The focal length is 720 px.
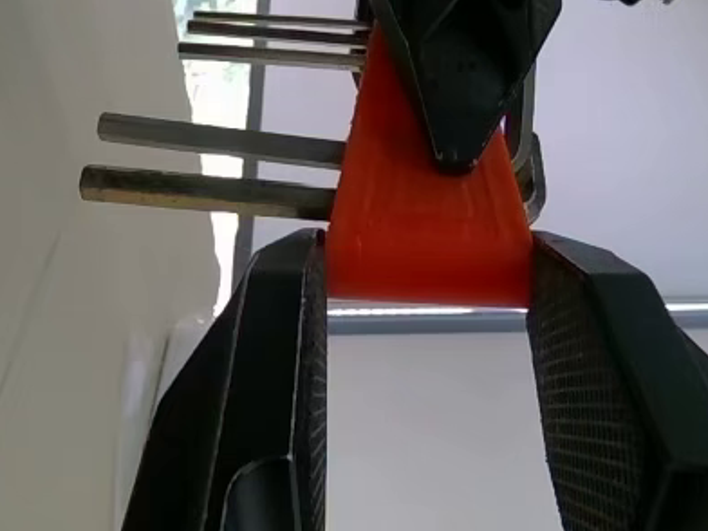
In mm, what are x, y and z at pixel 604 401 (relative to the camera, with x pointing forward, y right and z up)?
(71, 24, -13)

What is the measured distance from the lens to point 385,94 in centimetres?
11.3

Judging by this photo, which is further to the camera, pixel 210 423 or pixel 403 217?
pixel 403 217

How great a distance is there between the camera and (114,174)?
0.12 metres

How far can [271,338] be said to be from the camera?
0.07 m

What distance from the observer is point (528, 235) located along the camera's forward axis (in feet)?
0.32

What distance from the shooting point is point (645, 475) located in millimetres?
64

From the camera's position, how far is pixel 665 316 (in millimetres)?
74

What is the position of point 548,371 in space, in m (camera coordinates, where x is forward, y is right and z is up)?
(0.090, 0.024, -0.013)

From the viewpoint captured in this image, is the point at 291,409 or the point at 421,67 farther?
the point at 421,67

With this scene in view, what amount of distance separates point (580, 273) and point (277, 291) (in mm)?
33

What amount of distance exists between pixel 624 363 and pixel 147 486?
45mm

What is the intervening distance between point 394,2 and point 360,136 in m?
0.02

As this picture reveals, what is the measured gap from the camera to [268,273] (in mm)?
84

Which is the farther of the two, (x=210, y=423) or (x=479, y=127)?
(x=479, y=127)

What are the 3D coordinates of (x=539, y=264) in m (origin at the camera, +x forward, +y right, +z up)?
(0.094, 0.024, 0.000)

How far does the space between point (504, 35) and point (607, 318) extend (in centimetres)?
4.8

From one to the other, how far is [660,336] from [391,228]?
38 millimetres

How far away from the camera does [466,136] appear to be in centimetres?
10.2

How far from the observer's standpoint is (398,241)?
0.315 feet
